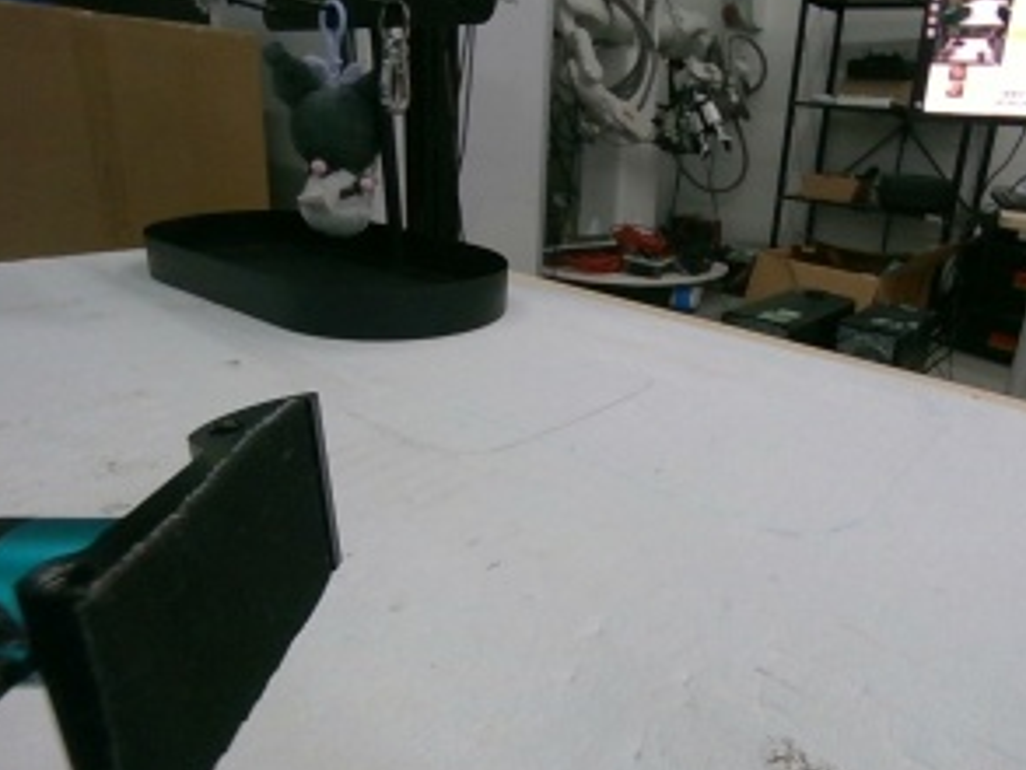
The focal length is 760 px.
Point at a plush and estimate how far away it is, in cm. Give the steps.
Location: (327, 89)
Opposite edges: (318, 58), (358, 231)
Size in the image = sqrt((358 - 318)**2 + (231 - 58)**2) = 178 px
Physical size ~ 12.1 cm
Distance = focal length * physical size / size in the image = 760 * 12.1 / 178 = 51.7 cm
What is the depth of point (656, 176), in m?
3.25
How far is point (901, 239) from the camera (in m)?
3.08
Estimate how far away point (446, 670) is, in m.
0.19
